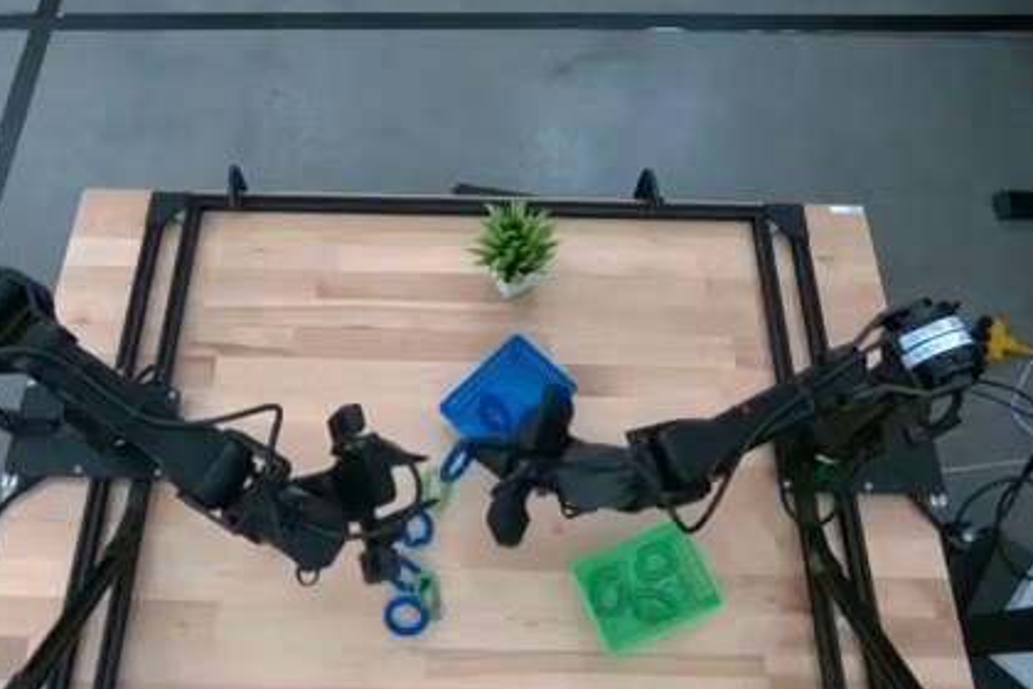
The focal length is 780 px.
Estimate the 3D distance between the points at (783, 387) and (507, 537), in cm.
31.2
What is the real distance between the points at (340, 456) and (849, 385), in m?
0.46
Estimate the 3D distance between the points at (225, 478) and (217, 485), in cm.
0.9
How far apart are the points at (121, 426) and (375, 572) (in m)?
0.28
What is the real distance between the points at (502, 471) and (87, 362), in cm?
42.2
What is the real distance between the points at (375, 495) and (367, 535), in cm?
8.4
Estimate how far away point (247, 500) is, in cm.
70.9
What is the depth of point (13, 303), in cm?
69.8
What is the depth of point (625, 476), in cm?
72.9
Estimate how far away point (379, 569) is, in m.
0.77
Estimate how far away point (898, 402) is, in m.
0.69
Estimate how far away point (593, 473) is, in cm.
73.7
